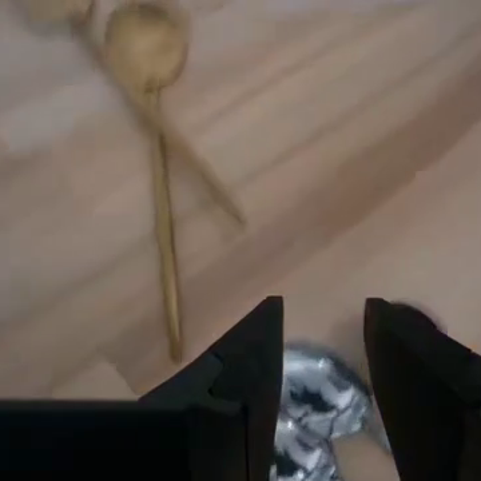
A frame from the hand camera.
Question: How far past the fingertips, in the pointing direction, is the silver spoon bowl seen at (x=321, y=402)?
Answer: 0.058 m.

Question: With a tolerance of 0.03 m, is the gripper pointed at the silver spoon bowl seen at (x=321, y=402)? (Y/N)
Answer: N.

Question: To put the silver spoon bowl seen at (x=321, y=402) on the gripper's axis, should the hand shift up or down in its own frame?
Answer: Down.

